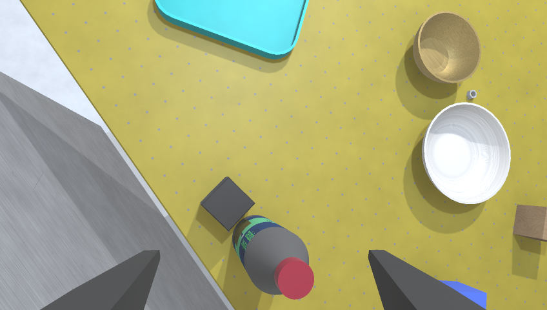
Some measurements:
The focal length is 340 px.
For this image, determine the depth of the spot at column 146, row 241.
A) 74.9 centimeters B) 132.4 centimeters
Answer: A)
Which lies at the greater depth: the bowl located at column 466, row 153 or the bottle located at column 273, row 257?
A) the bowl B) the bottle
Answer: A)
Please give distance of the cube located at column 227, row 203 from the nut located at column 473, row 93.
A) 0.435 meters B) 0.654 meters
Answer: A)
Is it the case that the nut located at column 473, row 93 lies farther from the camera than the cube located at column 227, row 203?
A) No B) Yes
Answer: B)
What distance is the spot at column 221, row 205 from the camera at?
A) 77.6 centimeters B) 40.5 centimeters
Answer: B)
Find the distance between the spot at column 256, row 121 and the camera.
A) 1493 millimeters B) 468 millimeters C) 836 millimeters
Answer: B)
